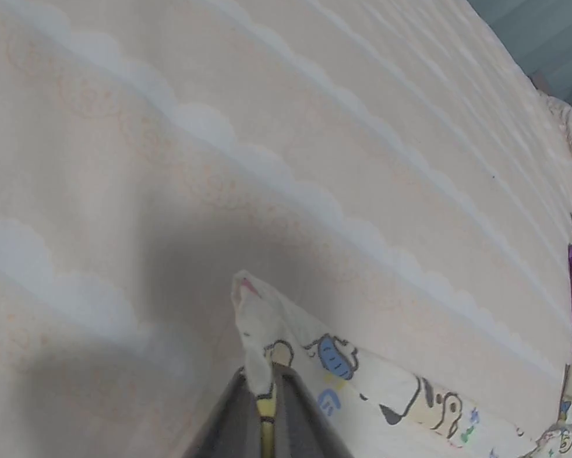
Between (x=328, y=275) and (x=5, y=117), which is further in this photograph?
(x=328, y=275)

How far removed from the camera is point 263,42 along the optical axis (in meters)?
0.14

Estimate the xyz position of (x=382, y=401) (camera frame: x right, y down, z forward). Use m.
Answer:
(0.039, 0.069, 0.110)

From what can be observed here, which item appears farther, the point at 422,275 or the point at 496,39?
the point at 496,39

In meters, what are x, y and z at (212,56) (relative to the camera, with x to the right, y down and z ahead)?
(-0.033, -0.079, 0.124)

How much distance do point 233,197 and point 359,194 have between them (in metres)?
0.07

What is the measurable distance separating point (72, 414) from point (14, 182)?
0.07 m

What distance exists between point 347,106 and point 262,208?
0.09 m

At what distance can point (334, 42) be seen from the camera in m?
0.18

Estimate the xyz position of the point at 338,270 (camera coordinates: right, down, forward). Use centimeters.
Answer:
(2.2, 1.8, 12.6)

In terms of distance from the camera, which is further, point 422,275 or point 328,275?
point 422,275

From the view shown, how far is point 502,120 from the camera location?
0.35 m

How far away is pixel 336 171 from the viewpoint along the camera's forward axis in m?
0.14

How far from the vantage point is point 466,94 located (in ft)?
0.97

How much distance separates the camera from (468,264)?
0.605 feet

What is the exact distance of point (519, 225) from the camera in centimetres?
26.5

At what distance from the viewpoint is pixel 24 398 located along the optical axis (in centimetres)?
5.9

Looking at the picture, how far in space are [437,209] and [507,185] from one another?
0.17 m

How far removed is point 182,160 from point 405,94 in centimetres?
18.2

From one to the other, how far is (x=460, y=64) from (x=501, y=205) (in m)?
0.21

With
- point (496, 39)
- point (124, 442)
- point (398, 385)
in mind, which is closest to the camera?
point (124, 442)

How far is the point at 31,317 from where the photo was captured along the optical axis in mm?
66

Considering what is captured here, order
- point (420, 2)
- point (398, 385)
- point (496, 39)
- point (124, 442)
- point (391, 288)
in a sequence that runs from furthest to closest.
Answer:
point (496, 39)
point (420, 2)
point (391, 288)
point (398, 385)
point (124, 442)
